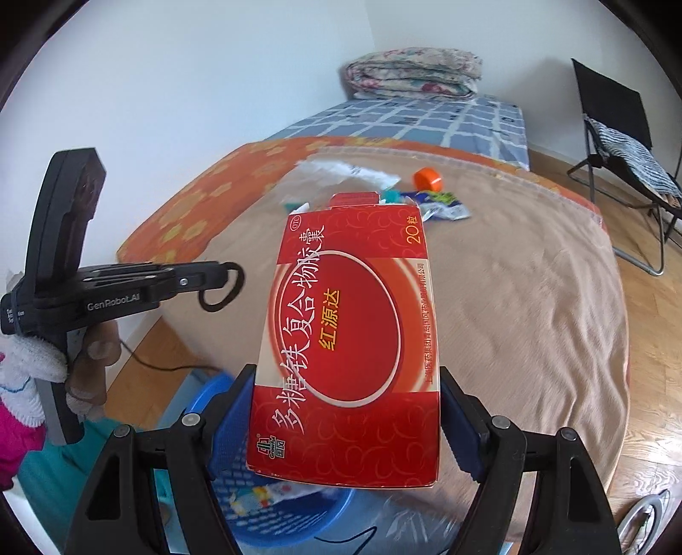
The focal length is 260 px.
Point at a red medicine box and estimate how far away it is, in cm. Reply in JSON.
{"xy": [348, 337], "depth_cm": 10.3}
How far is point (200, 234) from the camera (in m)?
0.478
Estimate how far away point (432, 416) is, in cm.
8.4
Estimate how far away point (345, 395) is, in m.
0.093
